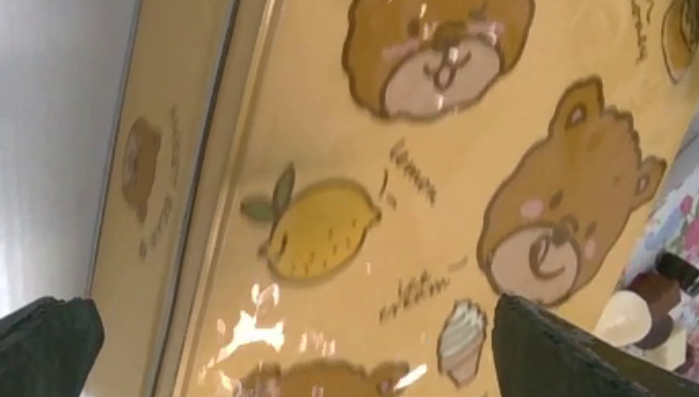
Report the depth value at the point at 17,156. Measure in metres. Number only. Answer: 0.18
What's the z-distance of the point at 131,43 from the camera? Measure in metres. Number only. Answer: 0.19
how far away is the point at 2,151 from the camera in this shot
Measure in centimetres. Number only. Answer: 18
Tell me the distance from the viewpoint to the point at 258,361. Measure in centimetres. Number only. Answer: 18
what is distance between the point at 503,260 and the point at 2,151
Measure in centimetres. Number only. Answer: 15
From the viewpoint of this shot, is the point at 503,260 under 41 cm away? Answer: Yes
